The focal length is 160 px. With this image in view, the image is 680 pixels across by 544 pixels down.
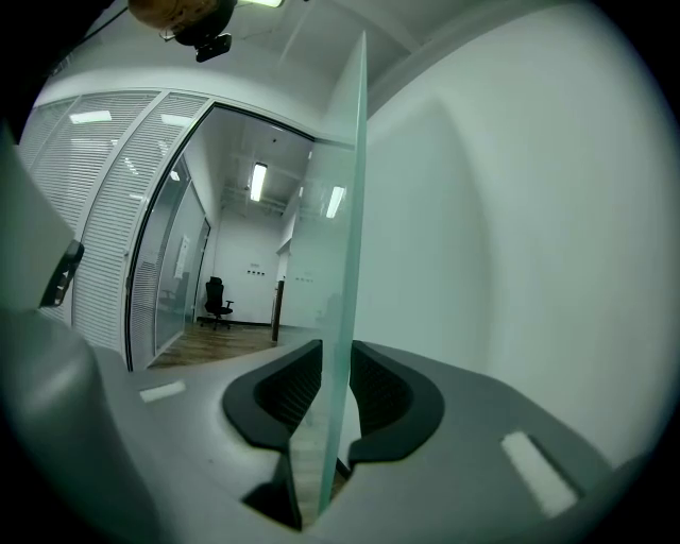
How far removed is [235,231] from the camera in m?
3.344

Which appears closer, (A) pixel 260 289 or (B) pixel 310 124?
(B) pixel 310 124

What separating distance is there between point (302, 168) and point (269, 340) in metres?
3.244

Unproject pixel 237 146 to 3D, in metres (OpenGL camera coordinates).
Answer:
(-1.787, 2.108, -2.080)

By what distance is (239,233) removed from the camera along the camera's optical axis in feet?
11.132

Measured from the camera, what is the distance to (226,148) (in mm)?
2096

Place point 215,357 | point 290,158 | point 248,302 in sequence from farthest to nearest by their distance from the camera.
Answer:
point 248,302
point 290,158
point 215,357

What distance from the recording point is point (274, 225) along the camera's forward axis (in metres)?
3.819

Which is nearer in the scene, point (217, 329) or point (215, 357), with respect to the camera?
point (215, 357)

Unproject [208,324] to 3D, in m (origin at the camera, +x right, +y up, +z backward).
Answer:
(-2.799, -1.194, -2.728)

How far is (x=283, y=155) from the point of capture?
2400 mm

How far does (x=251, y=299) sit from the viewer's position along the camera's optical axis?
3.440 m

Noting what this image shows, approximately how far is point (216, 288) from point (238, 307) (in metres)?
0.693

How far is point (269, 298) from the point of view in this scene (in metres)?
3.657

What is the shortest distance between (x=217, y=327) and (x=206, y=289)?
2.643ft

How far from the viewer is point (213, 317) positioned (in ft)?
9.528

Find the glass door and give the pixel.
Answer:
[342,214]

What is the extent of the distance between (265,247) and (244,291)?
116.5cm
